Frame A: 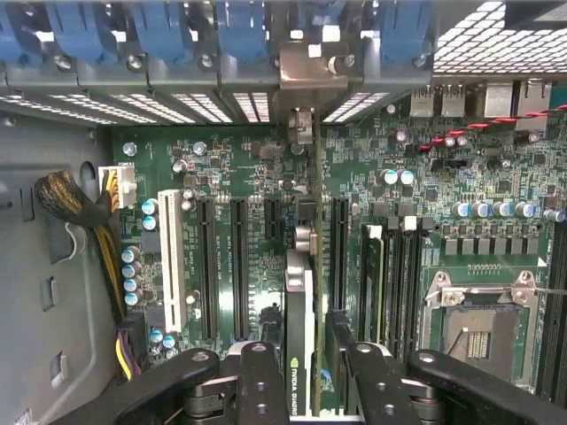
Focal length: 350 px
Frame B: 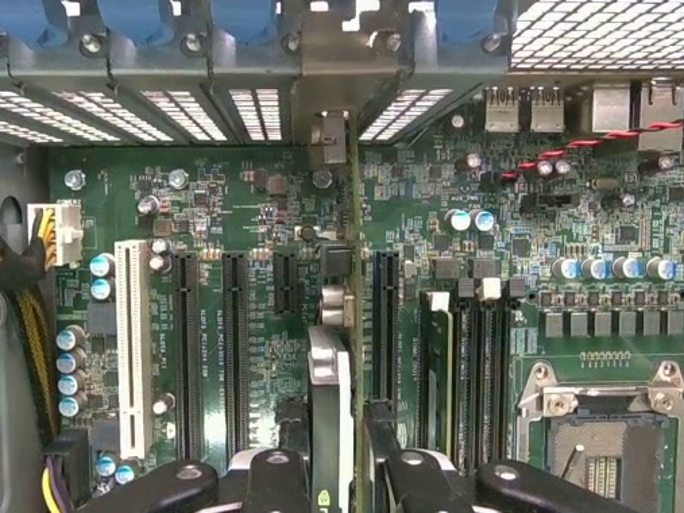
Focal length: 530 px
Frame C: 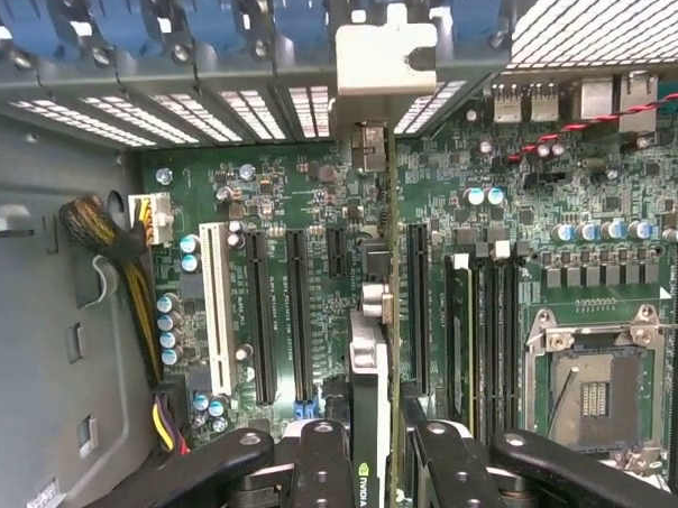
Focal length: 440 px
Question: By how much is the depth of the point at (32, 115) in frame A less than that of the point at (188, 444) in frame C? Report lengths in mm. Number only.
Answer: 84

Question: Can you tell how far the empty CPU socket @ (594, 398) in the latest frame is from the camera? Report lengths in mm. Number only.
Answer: 236

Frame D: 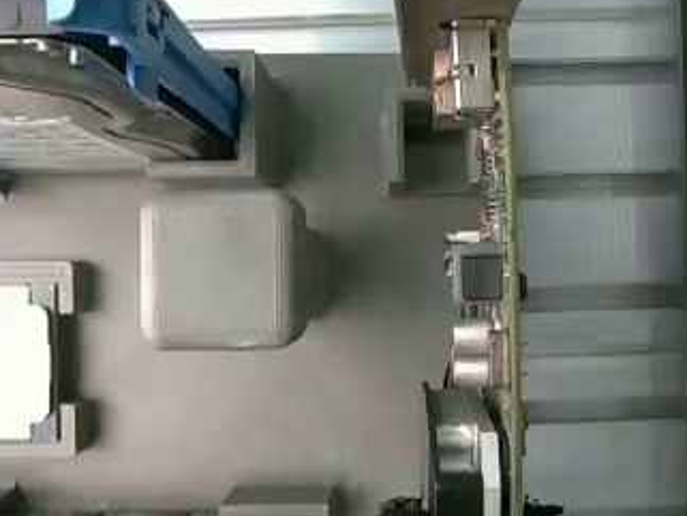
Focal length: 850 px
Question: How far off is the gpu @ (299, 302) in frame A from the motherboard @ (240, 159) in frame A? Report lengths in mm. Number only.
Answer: 100

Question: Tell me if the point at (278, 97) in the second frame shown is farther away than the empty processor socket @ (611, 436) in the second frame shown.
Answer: No.

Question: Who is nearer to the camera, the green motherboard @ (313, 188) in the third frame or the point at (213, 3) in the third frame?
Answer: point at (213, 3) in the third frame

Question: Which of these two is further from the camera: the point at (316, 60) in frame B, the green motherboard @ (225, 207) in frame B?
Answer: green motherboard @ (225, 207) in frame B

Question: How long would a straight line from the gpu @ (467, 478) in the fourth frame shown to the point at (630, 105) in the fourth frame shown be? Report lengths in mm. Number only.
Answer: 198

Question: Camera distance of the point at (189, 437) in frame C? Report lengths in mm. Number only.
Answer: 227

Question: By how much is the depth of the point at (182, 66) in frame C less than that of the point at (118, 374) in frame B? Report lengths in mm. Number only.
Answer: 100

